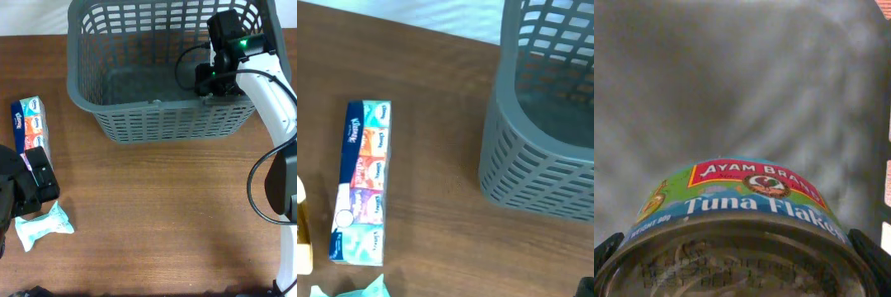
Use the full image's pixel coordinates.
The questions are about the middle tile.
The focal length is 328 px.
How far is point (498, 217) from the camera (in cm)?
54.7
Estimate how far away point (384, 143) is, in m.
0.521
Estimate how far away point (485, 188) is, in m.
0.531
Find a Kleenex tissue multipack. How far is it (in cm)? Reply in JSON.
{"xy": [361, 180], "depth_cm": 49.3}
